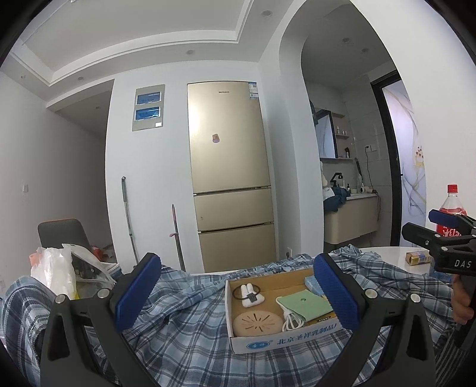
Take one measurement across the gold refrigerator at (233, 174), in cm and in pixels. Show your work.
True size ≈ 51.1 cm
Endpoints: (192, 178), (268, 171)
Apparent size = √((268 - 192)² + (178 - 171)²) = 76 px
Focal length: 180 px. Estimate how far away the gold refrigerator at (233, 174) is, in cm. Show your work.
Depth = focal length × true size / apparent size = 180 × 51.1 / 76 = 121.0 cm
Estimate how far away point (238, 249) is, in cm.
120.5
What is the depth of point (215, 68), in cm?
161.0
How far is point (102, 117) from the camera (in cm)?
220.3
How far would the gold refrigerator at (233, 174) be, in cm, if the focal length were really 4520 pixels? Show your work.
Depth = focal length × true size / apparent size = 4520 × 51.1 / 76 = 3039.1 cm
